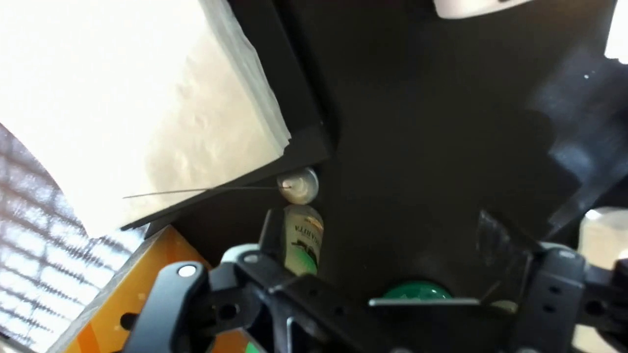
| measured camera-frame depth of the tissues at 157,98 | 23.4 cm. |
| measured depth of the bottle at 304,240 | 30.0 cm. |
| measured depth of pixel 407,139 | 30.8 cm. |
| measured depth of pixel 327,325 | 7.9 cm. |
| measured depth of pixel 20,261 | 43.8 cm. |
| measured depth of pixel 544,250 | 12.3 cm. |
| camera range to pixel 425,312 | 9.3 cm. |
